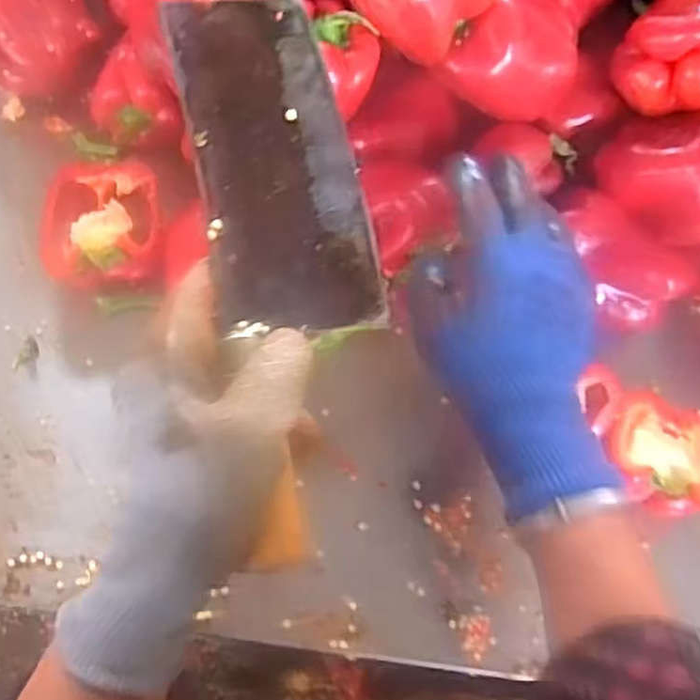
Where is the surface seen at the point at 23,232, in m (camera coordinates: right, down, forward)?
(-0.251, -0.090, 0.508)

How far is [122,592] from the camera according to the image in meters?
0.262

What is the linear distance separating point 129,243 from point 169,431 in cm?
24.8

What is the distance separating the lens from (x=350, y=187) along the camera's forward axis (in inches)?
13.71

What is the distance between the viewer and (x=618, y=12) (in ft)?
1.814

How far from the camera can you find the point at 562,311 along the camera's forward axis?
389 millimetres

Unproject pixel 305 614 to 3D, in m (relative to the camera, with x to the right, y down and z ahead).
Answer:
(-0.031, 0.160, 0.439)

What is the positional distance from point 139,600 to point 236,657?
0.564 metres

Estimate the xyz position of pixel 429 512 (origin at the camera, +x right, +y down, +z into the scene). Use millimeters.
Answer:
(47, 104, 478)

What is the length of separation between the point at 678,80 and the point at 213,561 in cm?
42.4

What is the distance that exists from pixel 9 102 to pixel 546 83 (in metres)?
0.420

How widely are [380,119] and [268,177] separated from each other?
19.2 centimetres

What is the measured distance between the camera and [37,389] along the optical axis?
47.1cm

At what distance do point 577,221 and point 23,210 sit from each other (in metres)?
0.400

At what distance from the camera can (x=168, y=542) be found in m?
0.260

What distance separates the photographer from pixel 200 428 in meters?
0.269

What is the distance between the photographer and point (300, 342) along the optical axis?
0.311m

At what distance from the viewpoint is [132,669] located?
0.862 ft
